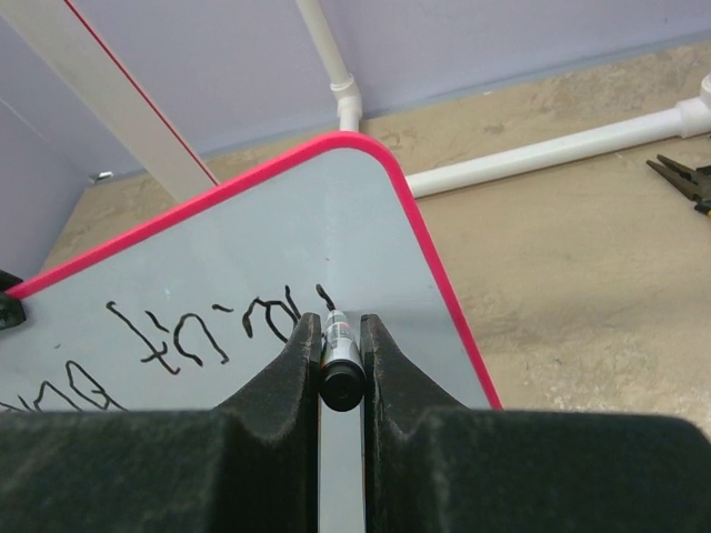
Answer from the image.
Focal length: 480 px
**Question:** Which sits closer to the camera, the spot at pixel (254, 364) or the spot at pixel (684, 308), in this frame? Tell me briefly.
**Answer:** It's the spot at pixel (254, 364).

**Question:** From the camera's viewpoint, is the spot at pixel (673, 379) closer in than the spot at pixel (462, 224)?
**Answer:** Yes.

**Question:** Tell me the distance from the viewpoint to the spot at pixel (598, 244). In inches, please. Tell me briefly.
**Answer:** That's 16.8 inches.

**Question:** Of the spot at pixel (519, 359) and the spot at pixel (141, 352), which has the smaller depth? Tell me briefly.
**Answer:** The spot at pixel (141, 352) sits closer.

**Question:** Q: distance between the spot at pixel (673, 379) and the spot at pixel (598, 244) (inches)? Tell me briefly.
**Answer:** ~5.1 inches

